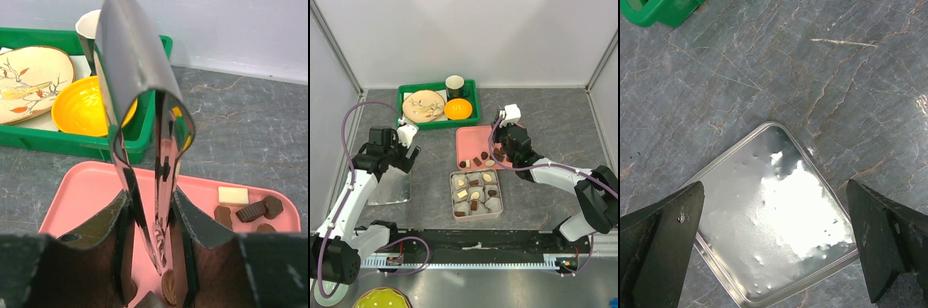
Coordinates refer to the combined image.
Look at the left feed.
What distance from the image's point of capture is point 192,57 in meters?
0.497

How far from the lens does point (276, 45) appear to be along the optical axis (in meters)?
0.435

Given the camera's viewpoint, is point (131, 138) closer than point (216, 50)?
Yes

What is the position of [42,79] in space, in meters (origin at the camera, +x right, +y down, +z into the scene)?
(-0.203, -0.136, 0.454)

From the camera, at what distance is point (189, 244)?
7.1 centimetres

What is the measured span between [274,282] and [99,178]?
13.22 inches

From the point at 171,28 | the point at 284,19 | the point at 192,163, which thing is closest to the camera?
the point at 192,163

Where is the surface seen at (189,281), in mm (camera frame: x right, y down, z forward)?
(10, 36, 69)

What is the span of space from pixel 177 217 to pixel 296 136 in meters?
0.354

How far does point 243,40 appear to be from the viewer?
0.446 meters

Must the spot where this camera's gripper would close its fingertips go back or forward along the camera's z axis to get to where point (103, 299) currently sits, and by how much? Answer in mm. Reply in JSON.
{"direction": "back", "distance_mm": 83}

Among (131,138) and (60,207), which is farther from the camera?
(131,138)

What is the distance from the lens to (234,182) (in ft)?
1.123

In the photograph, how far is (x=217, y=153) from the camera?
37.0 centimetres

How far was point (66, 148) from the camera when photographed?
1.179 ft

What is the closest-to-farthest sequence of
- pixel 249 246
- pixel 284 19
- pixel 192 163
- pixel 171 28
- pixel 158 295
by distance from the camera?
pixel 249 246 → pixel 158 295 → pixel 192 163 → pixel 284 19 → pixel 171 28

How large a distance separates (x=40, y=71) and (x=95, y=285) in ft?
1.608

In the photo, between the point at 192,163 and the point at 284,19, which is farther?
the point at 284,19

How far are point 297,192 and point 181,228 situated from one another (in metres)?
0.303

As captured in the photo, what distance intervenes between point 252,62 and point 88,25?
302 millimetres

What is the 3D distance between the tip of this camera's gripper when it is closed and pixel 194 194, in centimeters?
19.3

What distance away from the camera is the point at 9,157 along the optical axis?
38.8 centimetres

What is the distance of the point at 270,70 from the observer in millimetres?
473

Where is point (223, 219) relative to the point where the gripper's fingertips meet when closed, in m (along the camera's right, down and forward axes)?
(0.083, 0.055, 0.144)

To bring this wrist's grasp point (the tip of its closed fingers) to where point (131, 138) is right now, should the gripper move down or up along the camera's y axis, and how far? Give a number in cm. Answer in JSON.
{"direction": "up", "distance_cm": 4.5}

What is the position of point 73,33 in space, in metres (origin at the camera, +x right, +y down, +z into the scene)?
(-0.151, -0.224, 0.465)

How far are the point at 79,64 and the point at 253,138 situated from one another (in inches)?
13.34
